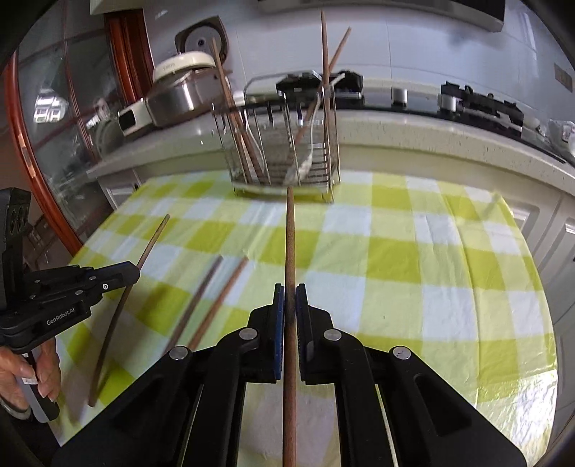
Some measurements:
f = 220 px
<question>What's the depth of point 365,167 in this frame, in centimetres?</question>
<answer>34.0 cm</answer>
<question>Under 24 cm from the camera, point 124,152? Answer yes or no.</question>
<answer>no</answer>
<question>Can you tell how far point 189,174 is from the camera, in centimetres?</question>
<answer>47.1 cm</answer>
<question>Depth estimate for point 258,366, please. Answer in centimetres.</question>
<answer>6.4 cm</answer>
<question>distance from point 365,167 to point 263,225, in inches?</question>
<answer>7.8 in</answer>
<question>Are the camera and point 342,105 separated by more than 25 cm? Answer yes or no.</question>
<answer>yes</answer>
